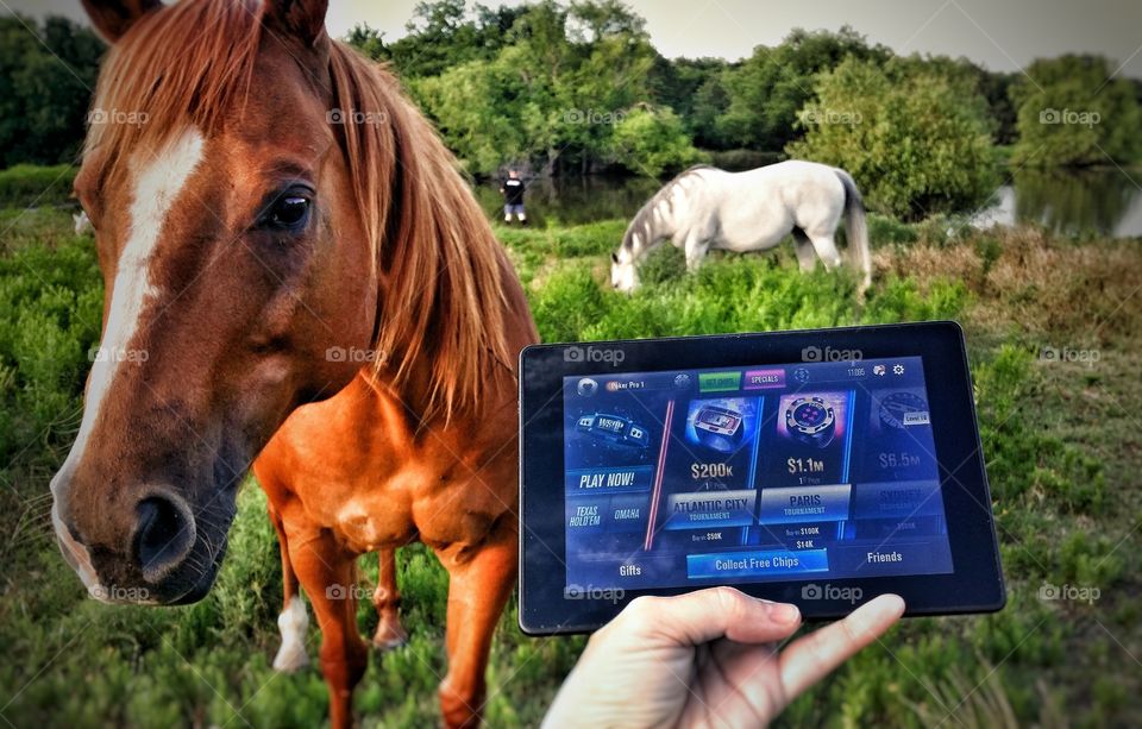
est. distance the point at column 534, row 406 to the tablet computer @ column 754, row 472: 10 centimeters
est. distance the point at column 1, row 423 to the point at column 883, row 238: 46 centimeters
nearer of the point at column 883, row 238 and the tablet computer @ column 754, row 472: the tablet computer @ column 754, row 472
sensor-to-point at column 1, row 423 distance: 45 centimeters
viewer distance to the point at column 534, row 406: 40 centimeters
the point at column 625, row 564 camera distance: 38 centimeters
